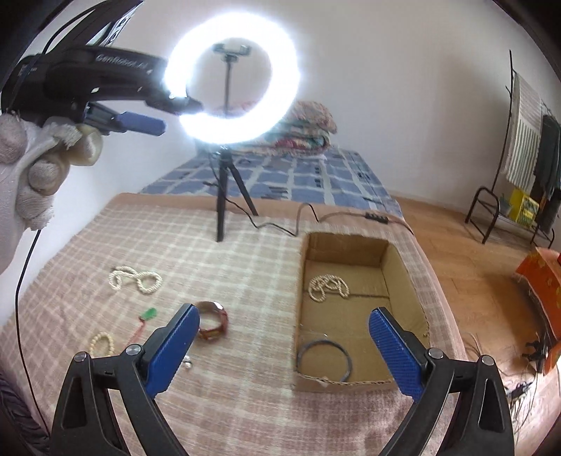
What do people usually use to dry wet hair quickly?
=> A hair dryer.
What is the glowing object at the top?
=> A ring light.
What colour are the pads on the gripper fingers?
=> The pads are blue.
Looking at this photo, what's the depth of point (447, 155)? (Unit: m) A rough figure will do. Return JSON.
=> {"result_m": 1.29}
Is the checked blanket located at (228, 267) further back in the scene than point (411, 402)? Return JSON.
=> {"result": true}
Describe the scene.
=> Two dark gripper fingers with blue pads reach over a table covered with a checked cloth, where an open cardboard box and several small items lie. A lit ring light on a tripod stands behind it, with a patterned bed further back. Another robot arm is visible at the upper left, and the floor on the right is wooden.
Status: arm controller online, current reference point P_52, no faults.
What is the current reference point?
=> P_52
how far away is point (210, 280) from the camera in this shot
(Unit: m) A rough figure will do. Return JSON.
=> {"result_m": 0.36}
